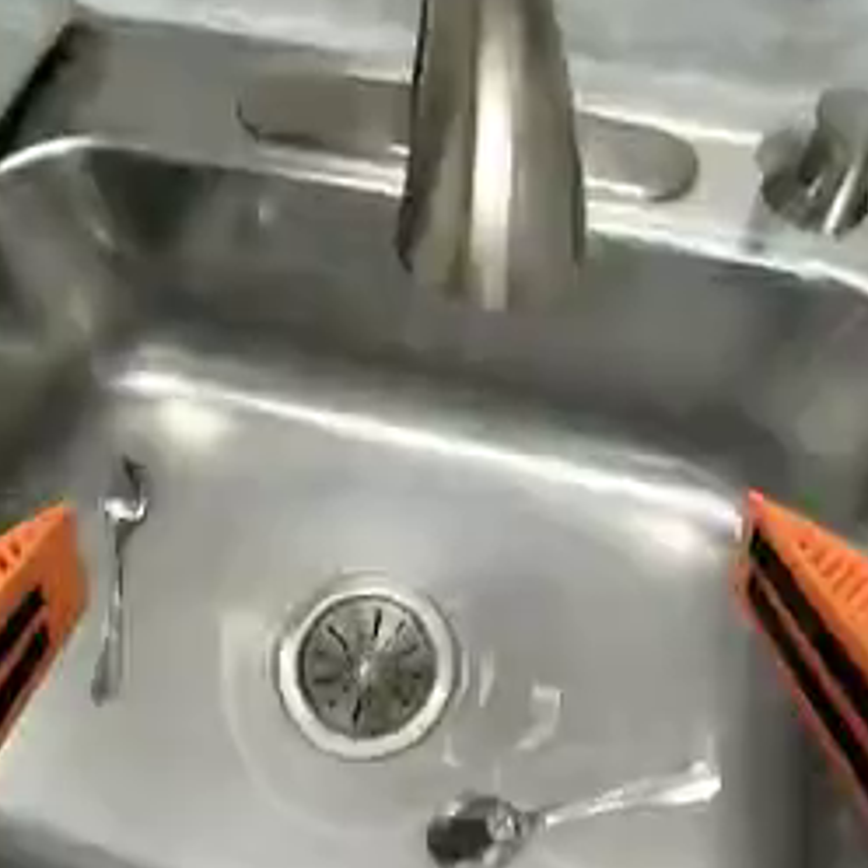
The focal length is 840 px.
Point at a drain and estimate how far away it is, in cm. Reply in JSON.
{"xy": [365, 663], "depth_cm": 54.7}
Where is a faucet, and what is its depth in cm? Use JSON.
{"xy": [491, 229], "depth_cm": 21.5}
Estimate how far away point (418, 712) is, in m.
0.530
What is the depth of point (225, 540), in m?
0.585
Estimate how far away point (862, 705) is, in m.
0.131
